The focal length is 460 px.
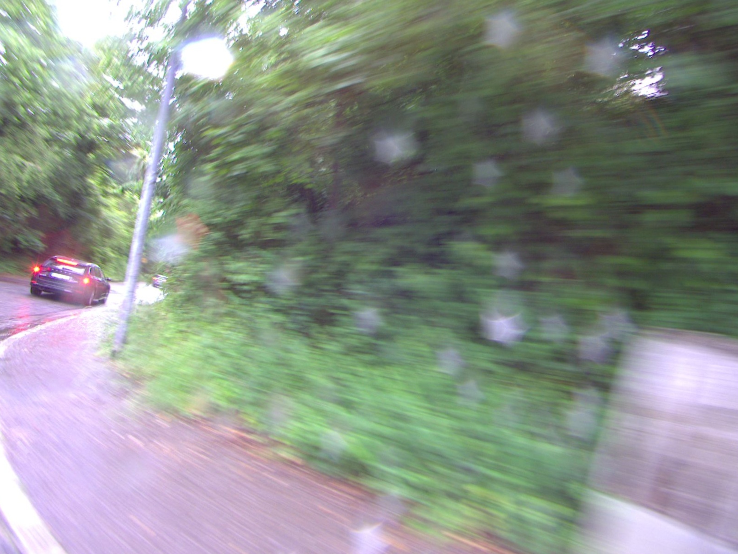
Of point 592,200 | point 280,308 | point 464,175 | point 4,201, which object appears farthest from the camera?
point 4,201

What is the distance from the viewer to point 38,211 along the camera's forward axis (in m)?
24.2

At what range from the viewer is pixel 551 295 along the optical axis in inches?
126

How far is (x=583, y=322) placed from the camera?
3.39 meters

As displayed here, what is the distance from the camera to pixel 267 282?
207 inches

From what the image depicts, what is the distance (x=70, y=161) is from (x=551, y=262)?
2769cm

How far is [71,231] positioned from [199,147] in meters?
26.7

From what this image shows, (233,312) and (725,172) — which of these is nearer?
(725,172)

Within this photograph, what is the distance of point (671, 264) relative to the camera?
3877mm

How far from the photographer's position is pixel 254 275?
5944 millimetres

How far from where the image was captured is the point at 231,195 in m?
6.43

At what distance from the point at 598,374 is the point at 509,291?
883 mm

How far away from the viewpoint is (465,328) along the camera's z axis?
3.96 m

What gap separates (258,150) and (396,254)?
1854mm

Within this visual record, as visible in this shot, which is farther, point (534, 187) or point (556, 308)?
point (534, 187)

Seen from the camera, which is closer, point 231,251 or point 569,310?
point 569,310

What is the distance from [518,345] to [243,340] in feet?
11.8

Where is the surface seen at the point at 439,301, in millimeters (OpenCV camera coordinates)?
(633, 216, 4061)

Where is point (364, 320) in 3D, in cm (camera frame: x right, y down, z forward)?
(-4, 42, 449)

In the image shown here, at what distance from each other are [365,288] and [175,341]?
345 centimetres

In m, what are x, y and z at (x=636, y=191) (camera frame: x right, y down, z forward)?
(1.80, -0.55, 3.01)

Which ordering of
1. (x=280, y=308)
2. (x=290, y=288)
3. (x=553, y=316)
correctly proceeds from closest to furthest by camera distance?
(x=553, y=316), (x=290, y=288), (x=280, y=308)

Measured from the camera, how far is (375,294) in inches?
174
